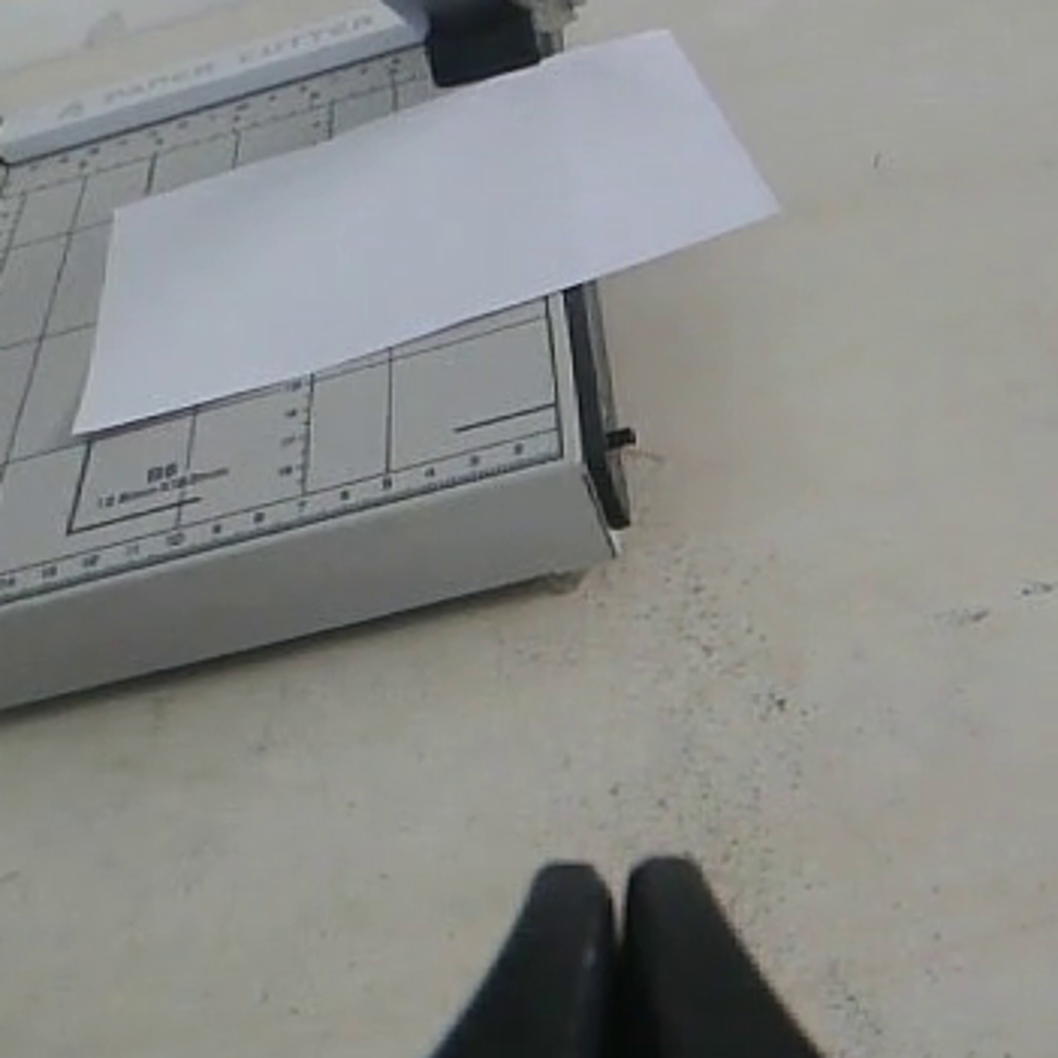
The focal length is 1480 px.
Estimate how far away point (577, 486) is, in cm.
32.0
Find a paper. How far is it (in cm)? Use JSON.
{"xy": [532, 182], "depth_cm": 39.3}
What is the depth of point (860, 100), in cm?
44.2
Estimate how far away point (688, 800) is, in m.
0.296
